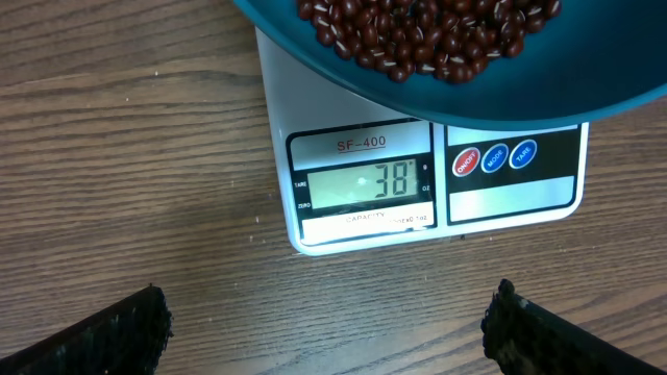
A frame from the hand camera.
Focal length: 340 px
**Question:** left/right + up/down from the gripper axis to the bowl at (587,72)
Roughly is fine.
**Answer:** Move 0.08 meters right and 0.06 meters up.

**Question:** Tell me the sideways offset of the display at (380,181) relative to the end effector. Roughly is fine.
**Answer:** About 0.02 meters right, I think.

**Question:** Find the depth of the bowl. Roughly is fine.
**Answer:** It's 0.10 meters away.

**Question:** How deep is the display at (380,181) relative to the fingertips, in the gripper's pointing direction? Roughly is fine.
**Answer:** The display at (380,181) is 0.08 meters ahead.

